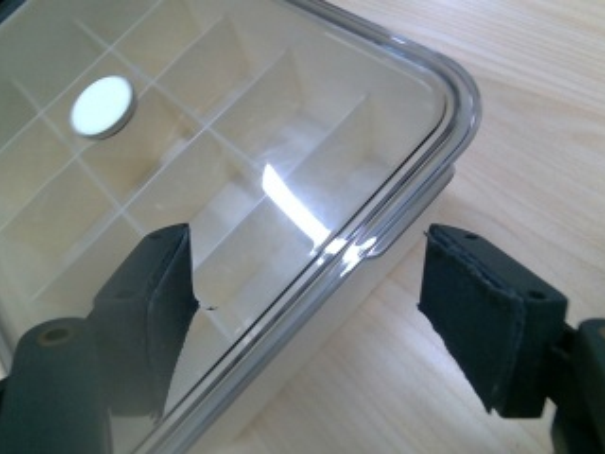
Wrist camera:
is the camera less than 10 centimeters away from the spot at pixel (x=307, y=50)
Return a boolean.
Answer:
False
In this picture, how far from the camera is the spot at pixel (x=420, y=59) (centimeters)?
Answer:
16.2 centimeters.
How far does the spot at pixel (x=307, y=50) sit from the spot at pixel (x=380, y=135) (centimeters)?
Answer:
5.8 centimeters.
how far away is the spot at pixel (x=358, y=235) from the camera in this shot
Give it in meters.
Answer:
0.138 meters.
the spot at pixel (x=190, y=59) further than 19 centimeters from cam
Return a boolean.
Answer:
True
